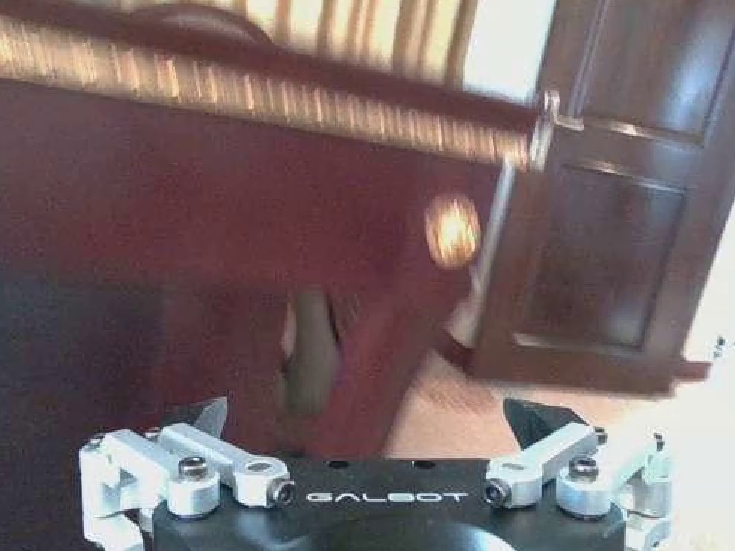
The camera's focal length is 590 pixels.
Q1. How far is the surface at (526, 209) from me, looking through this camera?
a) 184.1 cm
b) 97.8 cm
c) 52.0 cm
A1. a

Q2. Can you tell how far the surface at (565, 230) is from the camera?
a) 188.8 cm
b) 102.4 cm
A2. a

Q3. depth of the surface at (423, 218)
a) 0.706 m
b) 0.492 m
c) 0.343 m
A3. b

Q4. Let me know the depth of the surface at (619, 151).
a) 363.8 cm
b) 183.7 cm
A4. b

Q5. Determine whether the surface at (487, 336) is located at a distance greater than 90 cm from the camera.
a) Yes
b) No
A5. a

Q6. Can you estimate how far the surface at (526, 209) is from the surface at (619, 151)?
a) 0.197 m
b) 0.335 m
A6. b

